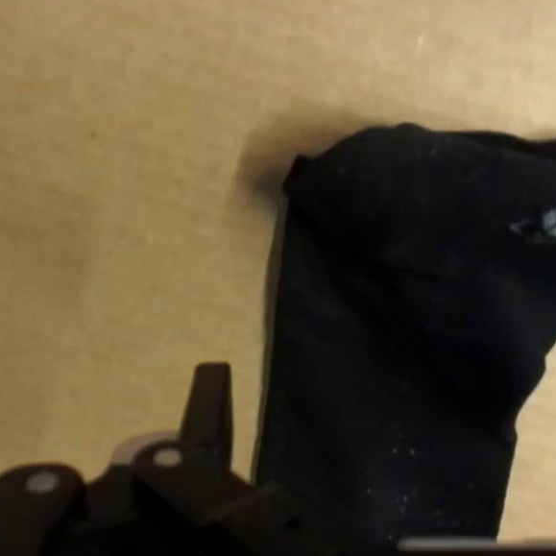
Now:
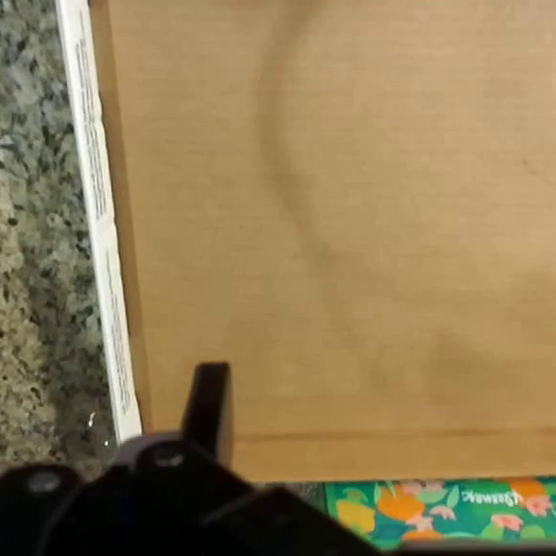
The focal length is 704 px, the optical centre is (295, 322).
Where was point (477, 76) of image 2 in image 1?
[268, 67]
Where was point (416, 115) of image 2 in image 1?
[134, 108]
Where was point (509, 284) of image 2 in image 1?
hidden
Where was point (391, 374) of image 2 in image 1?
out of view
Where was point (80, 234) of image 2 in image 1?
out of view
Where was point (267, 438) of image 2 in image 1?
out of view
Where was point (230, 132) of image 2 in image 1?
out of view
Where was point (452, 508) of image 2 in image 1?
out of view
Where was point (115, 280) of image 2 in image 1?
out of view
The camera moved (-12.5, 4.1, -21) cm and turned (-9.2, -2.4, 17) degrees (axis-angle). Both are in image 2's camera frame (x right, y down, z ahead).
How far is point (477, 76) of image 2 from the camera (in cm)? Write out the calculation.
Same point in image 1: (268, 67)
Lens distortion: small
Corrected for the turn = (268, 67) rotated by (9.2, 2.4, -17) degrees = (200, -51)
Shift in x = 200 - 477 = -277 px
Pixels from centre = 200 - 295 = -95 px
Depth = (focal length × move right - pixels from centre × move ahead) / shift = (704 × (-12.5) - (-95) × (-21)) / (-277) = (-8800 - 1995) / (-277) = -10795 / (-277) = 39.0 cm
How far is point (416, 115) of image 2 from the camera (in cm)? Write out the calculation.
Same point in image 1: (134, 108)
Lens distortion: small
Corrected for the turn = (134, 108) rotated by (9.2, 2.4, -17) degrees = (81, 38)
Shift in x = 81 - 416 = -335 px
Pixels from centre = 81 - 295 = -214 px
Depth = (focal length × move right - pixels from centre × move ahead) / shift = (704 × (-12.5) - (-214) × (-21)) / (-335) = (-8800 - 4494) / (-335) = -13294 / (-335) = 39.7 cm
